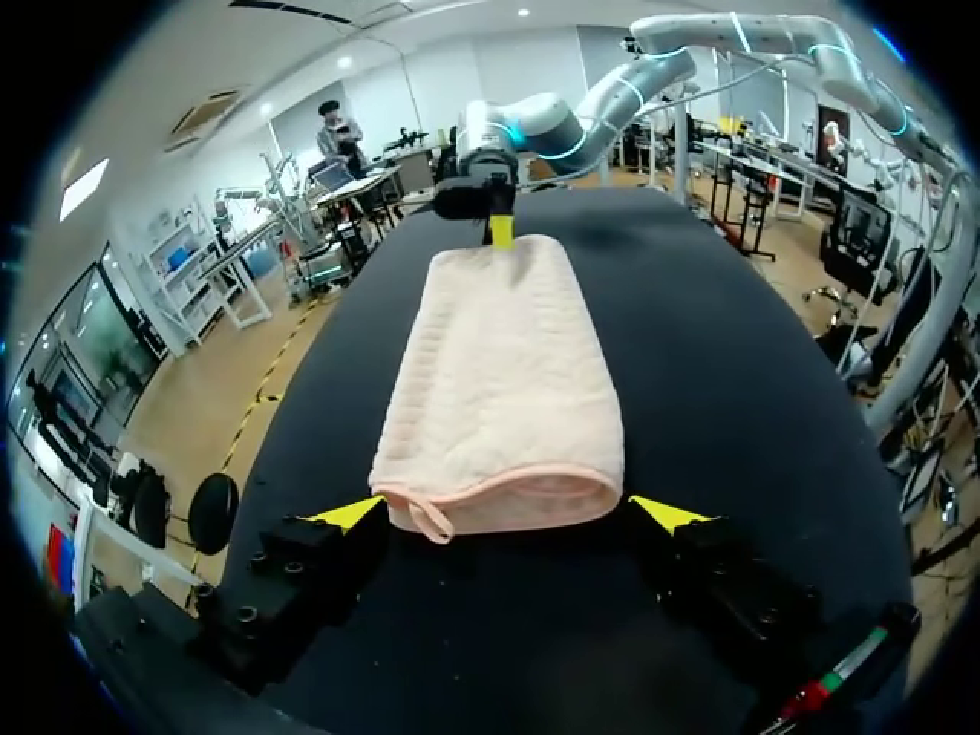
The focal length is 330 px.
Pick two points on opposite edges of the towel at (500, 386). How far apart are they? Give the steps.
True size ≈ 18.1 cm
Edge pixels: (390, 403), (607, 371)
Size in pixels = √((607 − 390)² + (403 − 371)²) = 219 px
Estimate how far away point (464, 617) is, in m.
0.168
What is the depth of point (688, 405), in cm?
24.8
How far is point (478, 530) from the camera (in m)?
0.206
